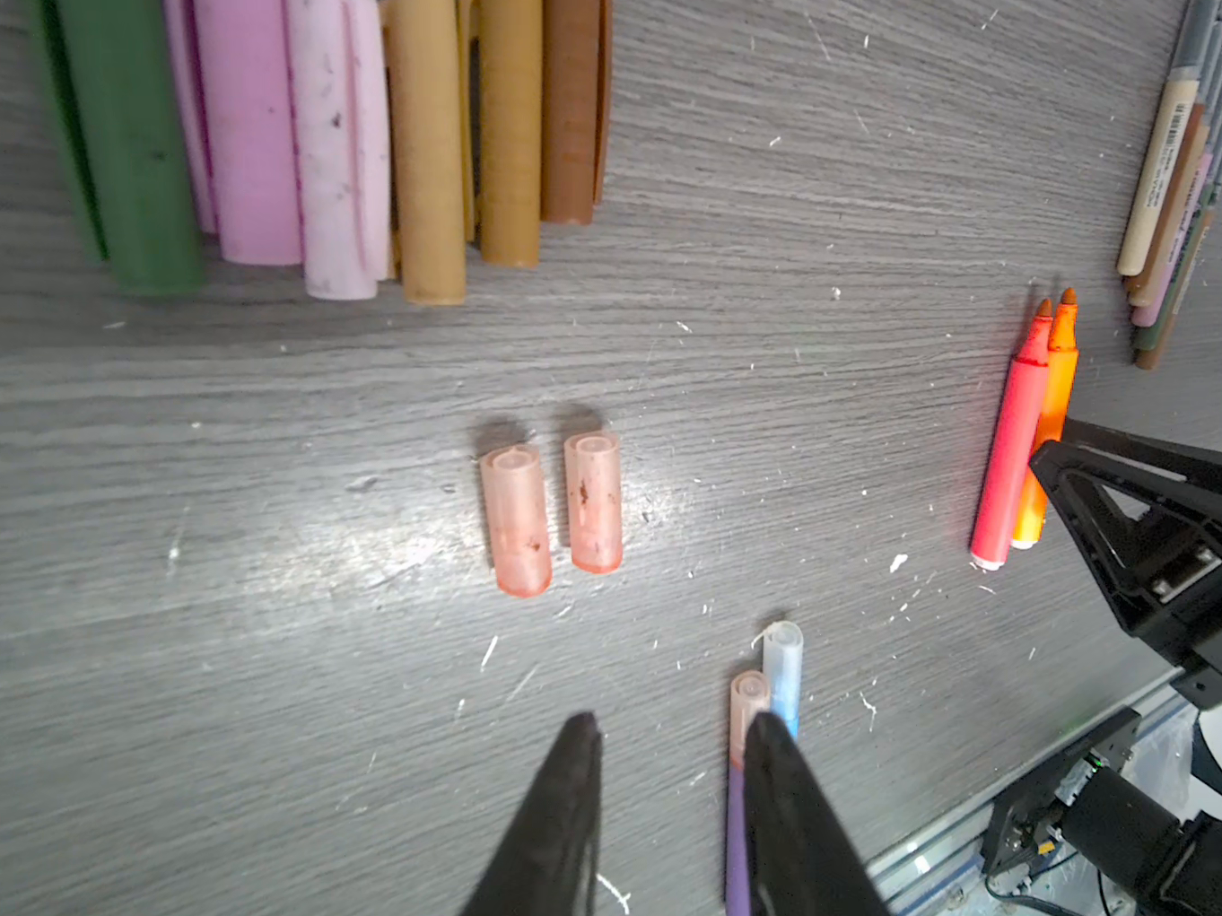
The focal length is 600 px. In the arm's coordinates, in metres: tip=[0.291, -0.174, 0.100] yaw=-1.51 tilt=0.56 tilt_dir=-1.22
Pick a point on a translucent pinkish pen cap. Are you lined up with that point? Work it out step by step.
Translucent pinkish pen cap: at (512, 480)
Where the gripper would land: (514, 541)
Offset right in the picture ~ 0.001 m
Offset up in the picture ~ 0.016 m
Picture right, in the arm's axes = (cos(yaw), sin(yaw)) = (cos(-1.51), sin(-1.51)) = (0.061, -0.998)
Picture up, in the arm's axes = (-sin(yaw), cos(yaw)) = (0.998, 0.061)
Move = offset right * picture right + offset up * picture up = 0.001 * (0.061, -0.998) + 0.016 * (0.998, 0.061) = (0.016, 0.000) m
Target = tip + move = (0.291, -0.174) + (0.016, 0.000) = (0.307, -0.174) m
Distance to move = sqrt(0.016**2 + 0.000**2) = 0.016 m
Lined up (within 0.02 m)? 0.016 < 0.02, so yes
